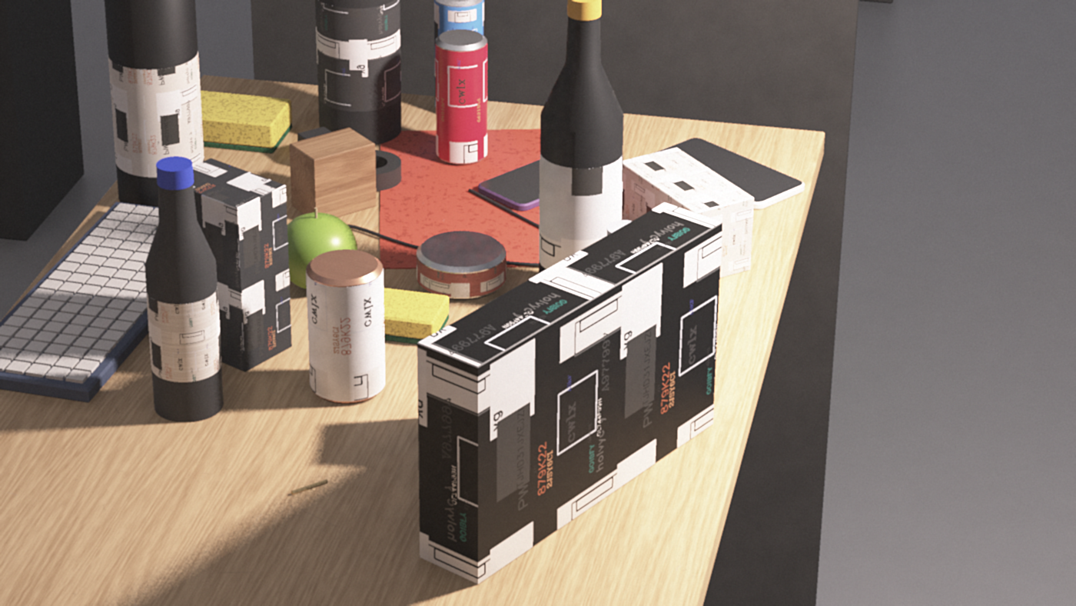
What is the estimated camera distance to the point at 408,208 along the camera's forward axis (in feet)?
8.621

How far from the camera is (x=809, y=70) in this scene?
3010 millimetres

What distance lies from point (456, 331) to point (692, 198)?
1.767 ft

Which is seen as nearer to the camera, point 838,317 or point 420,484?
point 420,484

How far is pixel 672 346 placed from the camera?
2.164 metres

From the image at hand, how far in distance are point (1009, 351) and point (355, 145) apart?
1696 millimetres

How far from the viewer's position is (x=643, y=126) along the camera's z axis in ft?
9.241

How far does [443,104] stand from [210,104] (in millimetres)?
264

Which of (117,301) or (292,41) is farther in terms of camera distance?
(292,41)

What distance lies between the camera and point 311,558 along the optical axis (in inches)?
81.43

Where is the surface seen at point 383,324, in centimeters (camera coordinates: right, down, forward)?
(-13.4, 1.8, 227.4)

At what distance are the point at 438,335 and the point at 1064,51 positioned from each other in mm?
3325

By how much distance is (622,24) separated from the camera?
303.2 centimetres

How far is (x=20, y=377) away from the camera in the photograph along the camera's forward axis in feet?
7.516

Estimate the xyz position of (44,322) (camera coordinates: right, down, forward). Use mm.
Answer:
(-447, 18, 2375)

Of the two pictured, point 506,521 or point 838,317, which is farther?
point 838,317

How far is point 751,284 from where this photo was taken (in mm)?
2491
